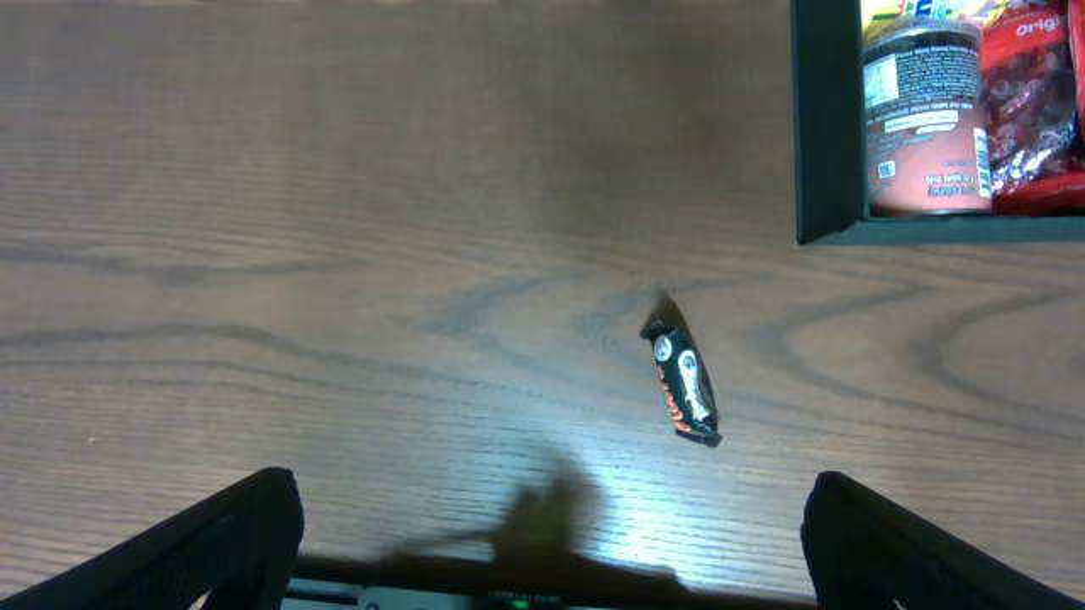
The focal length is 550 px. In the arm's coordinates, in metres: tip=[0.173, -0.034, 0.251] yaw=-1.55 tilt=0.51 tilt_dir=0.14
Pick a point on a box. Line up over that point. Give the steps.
Box: pixel (834, 219)
Spot straight below the gripper: (571, 379)
Error right in the image ≈ 0.144 m
Error up in the image ≈ 0.092 m
Image right, in the arm's axes = (cos(yaw), sin(yaw)) = (cos(-1.55), sin(-1.55)) = (0.021, -1.000)
Image up, in the arm's axes = (-sin(yaw), cos(yaw)) = (1.000, 0.021)
Move = error right × image right + error up × image up = 0.144 × (0.021, -1.000) + 0.092 × (1.000, 0.021) = (0.095, -0.142) m
Goal = tip + move = (0.173, -0.034) + (0.095, -0.142) = (0.268, -0.176) m
Length of the move = √(0.095² + (-0.142)²) = 0.171 m
Lined up already (within 0.02 m)? 0.171 ≥ 0.02, so no
